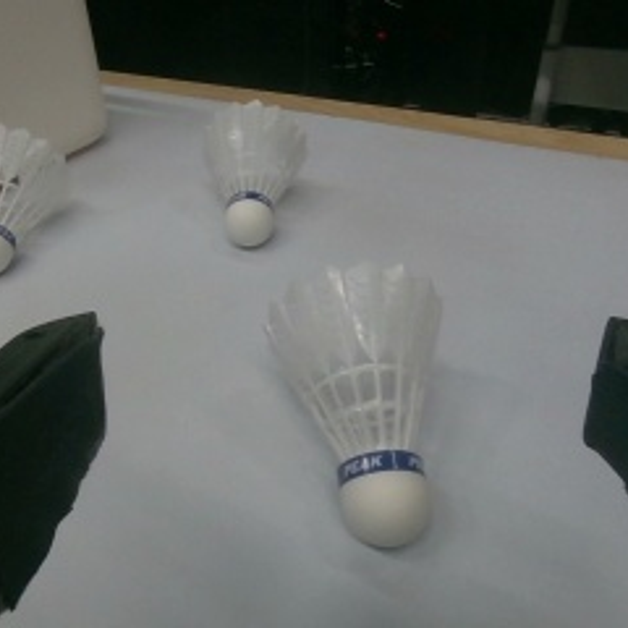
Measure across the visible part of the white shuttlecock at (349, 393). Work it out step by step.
Actual size: about 7.6 cm
Edge pixels: (342, 509), (357, 269)
Apparent size = sqrt((357 - 342)^2 + (509 - 269)^2) = 240 px
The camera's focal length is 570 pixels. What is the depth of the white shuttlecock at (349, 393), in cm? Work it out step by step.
Distance = focal length * actual size / apparent size = 570 * 7.6 / 240 = 18.1 cm
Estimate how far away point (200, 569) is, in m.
0.17
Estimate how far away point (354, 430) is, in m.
0.17
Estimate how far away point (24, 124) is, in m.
0.38
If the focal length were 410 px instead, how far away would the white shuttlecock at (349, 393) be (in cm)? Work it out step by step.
Distance = focal length * actual size / apparent size = 410 * 7.6 / 240 = 13.0 cm
